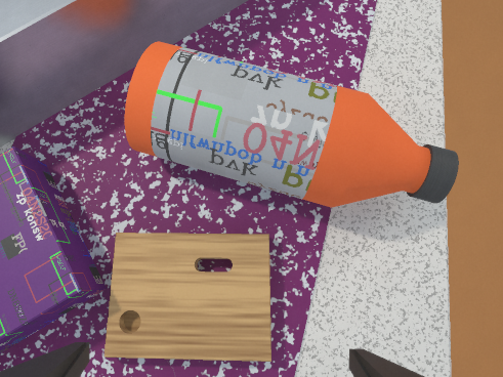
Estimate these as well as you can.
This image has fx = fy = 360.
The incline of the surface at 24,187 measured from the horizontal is 1°.
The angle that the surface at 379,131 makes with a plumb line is 59°.
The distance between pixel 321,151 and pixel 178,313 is 119 mm.
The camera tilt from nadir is 14°.
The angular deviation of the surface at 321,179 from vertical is 36°.
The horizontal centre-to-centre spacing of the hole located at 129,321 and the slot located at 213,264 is 56 mm.
